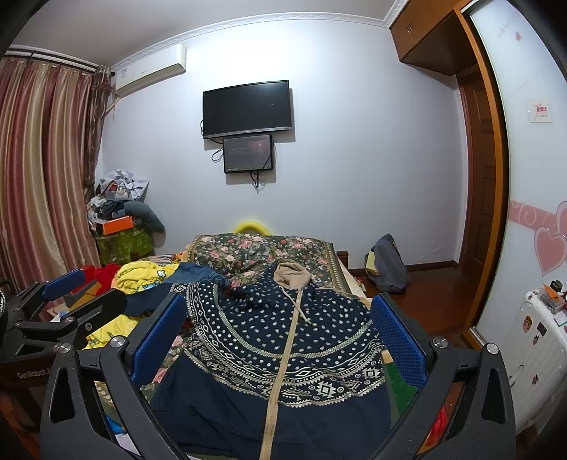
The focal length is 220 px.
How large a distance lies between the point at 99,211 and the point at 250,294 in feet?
6.186

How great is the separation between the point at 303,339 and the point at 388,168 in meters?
1.635

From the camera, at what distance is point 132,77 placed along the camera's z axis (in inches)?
53.93

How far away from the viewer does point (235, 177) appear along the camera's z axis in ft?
5.679

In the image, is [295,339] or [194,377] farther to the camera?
[295,339]

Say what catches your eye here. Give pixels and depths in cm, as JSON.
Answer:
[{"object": "yellow garment", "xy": [141, 279], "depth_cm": 73.5}, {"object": "hoodie", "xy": [283, 339], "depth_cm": 47.4}]

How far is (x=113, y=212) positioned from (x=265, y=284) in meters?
1.518

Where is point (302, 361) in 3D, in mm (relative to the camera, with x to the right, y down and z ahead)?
(52, 257, 386)

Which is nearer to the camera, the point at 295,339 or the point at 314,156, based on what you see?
the point at 295,339

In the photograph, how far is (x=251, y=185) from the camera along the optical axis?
1.743 metres

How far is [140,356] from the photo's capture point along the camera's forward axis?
61 mm

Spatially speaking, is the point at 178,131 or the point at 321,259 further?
the point at 178,131

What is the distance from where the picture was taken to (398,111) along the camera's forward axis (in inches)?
56.94

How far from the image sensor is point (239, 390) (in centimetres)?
28.8

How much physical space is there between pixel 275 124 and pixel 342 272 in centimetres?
121.2

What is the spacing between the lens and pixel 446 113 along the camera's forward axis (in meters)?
1.371

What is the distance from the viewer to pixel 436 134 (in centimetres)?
145.2

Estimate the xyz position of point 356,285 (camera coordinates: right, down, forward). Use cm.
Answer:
(33.2, 21.3, 85.4)
